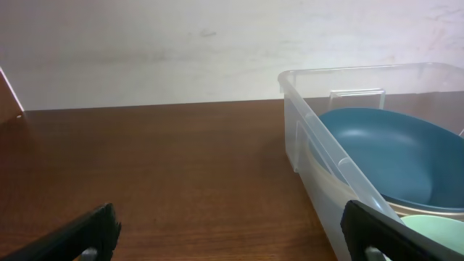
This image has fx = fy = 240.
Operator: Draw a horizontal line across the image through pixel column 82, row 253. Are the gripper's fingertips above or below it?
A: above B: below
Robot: A
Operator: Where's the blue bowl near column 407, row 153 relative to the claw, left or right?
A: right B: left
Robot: A
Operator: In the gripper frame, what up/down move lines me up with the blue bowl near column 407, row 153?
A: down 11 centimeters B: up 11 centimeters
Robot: A
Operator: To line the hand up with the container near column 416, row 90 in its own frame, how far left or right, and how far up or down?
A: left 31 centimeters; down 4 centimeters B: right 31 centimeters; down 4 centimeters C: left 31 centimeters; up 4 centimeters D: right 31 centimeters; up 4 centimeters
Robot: B
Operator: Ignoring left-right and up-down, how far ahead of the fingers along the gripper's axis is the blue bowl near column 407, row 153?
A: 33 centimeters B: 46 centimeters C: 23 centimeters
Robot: C
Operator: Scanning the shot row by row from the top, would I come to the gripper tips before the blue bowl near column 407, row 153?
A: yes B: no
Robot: B
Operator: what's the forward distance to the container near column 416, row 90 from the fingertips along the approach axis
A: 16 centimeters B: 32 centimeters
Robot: B
